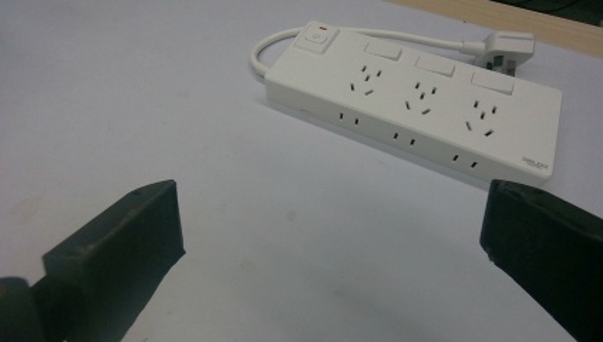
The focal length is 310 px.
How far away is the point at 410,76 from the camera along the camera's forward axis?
0.243m

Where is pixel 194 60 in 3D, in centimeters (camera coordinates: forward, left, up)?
(30.1, 10.4, 10.7)

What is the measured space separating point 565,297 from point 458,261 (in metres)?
0.131

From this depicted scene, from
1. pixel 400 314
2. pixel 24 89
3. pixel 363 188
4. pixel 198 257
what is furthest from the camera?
pixel 24 89

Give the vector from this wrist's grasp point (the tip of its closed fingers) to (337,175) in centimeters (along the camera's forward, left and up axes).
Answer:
(11.3, -1.8, 0.3)

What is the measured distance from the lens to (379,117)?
22.4 centimetres

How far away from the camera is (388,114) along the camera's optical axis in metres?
0.224

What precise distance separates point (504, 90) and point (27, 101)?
0.403 m

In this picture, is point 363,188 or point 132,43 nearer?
point 363,188

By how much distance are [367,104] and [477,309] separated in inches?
5.85

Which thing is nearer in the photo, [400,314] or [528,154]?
[400,314]

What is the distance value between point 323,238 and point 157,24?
0.981 feet

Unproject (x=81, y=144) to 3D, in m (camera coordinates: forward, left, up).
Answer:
(0.251, 0.179, 0.021)

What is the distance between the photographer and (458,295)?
0.589 feet

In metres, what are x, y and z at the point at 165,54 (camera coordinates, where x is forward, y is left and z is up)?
(0.308, 0.136, 0.116)

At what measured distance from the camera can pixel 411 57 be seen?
25.4 cm

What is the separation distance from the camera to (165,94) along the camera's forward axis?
0.912 feet

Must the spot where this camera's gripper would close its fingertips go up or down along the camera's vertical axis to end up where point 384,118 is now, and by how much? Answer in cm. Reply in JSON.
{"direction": "up", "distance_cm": 4.4}

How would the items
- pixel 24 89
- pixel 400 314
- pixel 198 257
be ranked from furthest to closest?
pixel 24 89
pixel 198 257
pixel 400 314

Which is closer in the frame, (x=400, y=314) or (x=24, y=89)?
(x=400, y=314)

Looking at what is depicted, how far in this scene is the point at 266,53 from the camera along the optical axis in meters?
0.301

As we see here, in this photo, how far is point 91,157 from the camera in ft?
0.797

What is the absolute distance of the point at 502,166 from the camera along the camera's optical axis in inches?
7.93

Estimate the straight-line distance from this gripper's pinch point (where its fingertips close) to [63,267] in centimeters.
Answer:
7.8

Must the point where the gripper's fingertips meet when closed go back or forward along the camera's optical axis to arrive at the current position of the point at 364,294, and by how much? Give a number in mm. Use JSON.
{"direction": "forward", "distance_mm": 70}

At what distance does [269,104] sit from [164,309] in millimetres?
171

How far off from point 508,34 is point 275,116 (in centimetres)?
19.9
